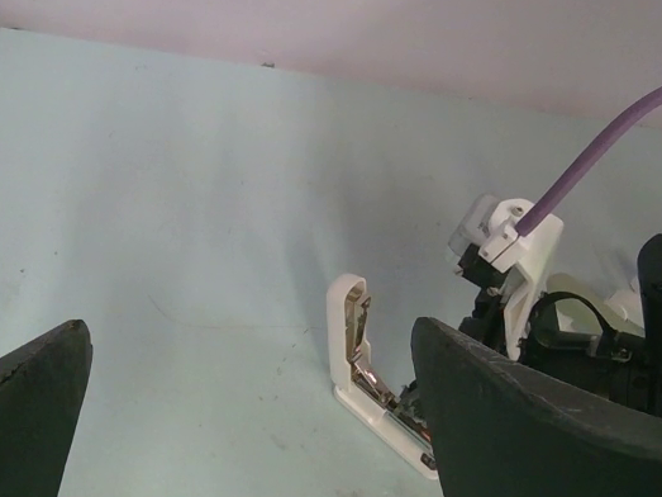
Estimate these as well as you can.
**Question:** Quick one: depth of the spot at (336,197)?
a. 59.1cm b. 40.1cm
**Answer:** a

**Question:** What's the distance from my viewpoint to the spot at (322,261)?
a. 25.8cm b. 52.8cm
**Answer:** b

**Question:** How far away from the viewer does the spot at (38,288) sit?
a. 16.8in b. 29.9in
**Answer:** a

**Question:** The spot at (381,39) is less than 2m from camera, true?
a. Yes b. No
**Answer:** a

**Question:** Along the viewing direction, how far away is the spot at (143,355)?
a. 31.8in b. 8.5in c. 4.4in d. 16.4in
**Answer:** d

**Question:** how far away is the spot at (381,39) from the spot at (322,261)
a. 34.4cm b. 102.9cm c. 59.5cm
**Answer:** a

